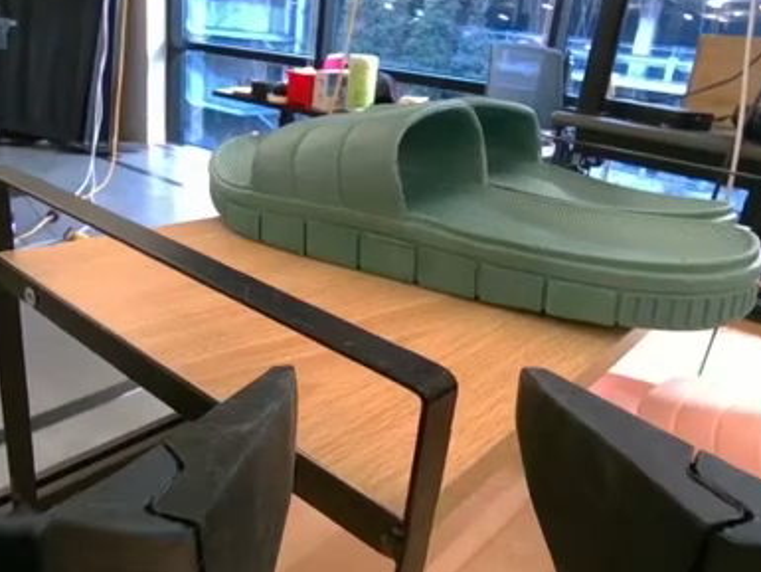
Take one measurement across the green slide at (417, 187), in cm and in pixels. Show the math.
Real size: about 20.9 cm
Opposite edges: (228, 140), (757, 273)
Apparent size = sqrt((757 - 228)^2 + (273 - 140)^2) = 545 px
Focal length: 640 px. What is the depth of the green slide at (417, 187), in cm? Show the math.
Depth = focal length * real size / apparent size = 640 * 20.9 / 545 = 24.5 cm
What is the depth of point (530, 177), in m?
0.352
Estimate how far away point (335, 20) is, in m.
3.853
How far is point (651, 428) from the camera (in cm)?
8.0
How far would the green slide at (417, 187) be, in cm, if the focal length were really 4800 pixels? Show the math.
Depth = focal length * real size / apparent size = 4800 * 20.9 / 545 = 184.1 cm
